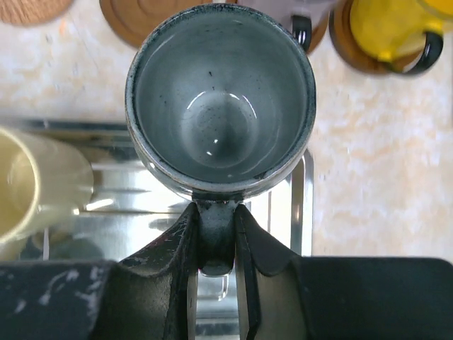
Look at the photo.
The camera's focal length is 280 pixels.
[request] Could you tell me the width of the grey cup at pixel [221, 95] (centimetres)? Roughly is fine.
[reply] about 8 cm
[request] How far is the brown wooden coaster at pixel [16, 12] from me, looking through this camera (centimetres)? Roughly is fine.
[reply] about 26 cm
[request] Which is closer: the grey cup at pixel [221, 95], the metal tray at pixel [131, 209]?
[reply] the grey cup
